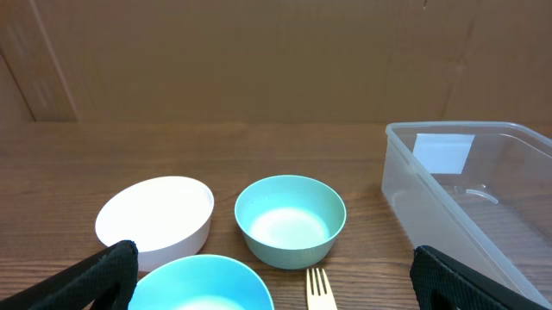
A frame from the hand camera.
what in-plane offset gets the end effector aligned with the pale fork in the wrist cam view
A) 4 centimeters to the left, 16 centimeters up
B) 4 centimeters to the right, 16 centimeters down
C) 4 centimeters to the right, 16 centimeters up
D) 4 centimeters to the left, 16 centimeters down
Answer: B) 4 centimeters to the right, 16 centimeters down
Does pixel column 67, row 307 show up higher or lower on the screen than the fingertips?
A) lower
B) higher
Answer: A) lower
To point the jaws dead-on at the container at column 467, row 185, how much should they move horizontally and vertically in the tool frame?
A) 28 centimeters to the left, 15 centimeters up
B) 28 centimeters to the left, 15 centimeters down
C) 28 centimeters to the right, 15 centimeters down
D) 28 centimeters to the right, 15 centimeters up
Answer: C) 28 centimeters to the right, 15 centimeters down
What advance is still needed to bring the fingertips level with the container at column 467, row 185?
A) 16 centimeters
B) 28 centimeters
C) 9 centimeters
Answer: B) 28 centimeters
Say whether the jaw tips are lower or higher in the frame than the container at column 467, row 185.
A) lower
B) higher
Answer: A) lower
